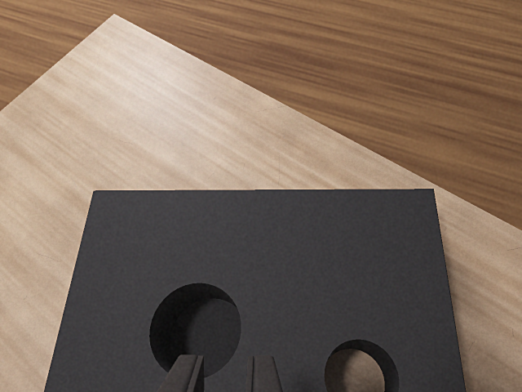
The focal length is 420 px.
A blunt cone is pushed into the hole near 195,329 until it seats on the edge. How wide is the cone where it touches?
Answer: 44 millimetres
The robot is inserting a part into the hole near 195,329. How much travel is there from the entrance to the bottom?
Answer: 34 millimetres
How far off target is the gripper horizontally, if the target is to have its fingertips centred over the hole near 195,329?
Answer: 38 millimetres
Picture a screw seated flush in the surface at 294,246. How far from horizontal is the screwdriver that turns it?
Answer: 90 degrees
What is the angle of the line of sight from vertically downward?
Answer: 27 degrees
